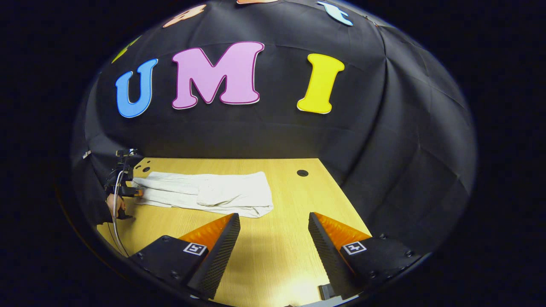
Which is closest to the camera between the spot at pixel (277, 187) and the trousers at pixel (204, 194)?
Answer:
The trousers at pixel (204, 194), I think.
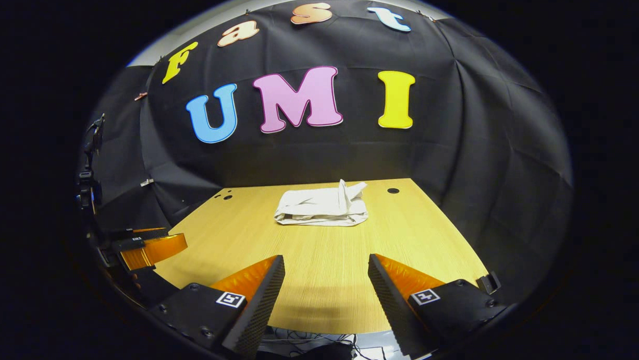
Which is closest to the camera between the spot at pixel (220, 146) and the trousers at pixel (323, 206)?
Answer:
The trousers at pixel (323, 206), I think.
